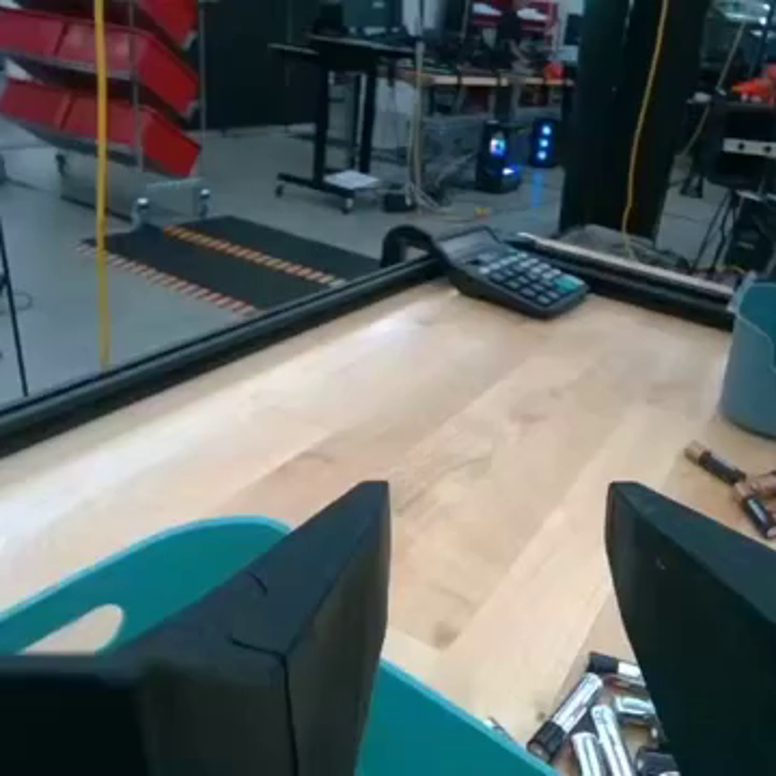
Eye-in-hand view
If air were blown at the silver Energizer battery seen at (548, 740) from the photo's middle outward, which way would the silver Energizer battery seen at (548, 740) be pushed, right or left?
right
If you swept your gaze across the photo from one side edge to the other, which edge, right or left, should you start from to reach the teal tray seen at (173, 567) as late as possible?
right
